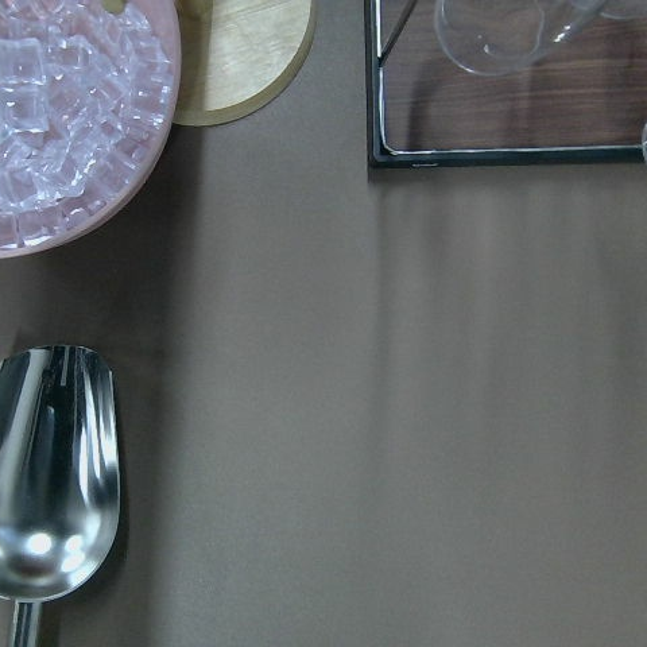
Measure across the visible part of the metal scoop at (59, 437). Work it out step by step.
Actual span ≈ 15.0 cm
Endpoints: (9, 597), (88, 349)
Span in pixels = sqrt((88 - 9)^2 + (597 - 349)^2) = 260 px
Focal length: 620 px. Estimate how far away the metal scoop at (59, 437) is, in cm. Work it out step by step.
Distance from the camera = focal length * actual span / span in pixels = 620 * 15.0 / 260 = 35.8 cm
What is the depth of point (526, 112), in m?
0.395
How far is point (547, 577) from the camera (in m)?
0.393
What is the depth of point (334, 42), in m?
0.403
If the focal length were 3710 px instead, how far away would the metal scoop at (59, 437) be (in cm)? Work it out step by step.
Distance from the camera = focal length * actual span / span in pixels = 3710 * 15.0 / 260 = 214.0 cm
